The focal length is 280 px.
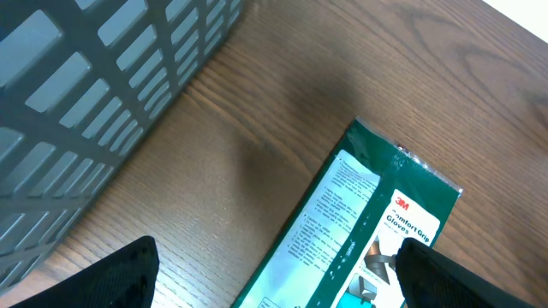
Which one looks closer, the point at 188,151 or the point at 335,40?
the point at 188,151

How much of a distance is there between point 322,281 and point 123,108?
0.697ft

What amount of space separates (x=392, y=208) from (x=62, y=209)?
275 millimetres

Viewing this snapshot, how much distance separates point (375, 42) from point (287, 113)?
149 mm

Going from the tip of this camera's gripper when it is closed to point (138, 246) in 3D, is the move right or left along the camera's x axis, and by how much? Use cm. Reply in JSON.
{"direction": "left", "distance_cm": 4.1}

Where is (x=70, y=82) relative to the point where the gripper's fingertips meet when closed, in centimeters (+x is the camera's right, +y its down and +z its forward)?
(-8.0, -6.2, 1.4)

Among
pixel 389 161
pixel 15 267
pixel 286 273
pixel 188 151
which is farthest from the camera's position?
pixel 389 161

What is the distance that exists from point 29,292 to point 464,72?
50.7cm

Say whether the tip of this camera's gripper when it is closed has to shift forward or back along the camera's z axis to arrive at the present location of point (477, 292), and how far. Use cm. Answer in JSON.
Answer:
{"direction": "back", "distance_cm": 3.5}

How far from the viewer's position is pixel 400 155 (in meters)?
0.303

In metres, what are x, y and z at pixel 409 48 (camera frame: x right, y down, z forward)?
(0.166, -0.132, 0.344)

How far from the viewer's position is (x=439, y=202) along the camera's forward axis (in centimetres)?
29.6

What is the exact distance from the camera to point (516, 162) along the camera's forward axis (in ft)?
1.096

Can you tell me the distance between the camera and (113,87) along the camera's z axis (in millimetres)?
138

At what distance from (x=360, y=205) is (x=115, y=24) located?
9.56 inches

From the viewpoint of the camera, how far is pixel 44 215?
0.157 metres

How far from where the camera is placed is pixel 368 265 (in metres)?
0.262

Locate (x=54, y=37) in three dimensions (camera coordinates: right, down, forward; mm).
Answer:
(-73, -39, 91)

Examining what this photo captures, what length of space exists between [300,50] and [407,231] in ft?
0.739

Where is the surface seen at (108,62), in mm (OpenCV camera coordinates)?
(-75, -41, 123)

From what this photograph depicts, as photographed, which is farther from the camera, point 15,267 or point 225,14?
point 225,14

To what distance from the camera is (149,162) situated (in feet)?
0.860

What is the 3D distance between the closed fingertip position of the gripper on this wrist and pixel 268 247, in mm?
177

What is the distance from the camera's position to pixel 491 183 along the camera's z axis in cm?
32.1

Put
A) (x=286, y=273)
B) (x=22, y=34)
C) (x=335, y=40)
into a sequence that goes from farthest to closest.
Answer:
(x=335, y=40) → (x=286, y=273) → (x=22, y=34)

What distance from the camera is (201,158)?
271 mm

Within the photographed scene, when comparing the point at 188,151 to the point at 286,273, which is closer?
the point at 286,273
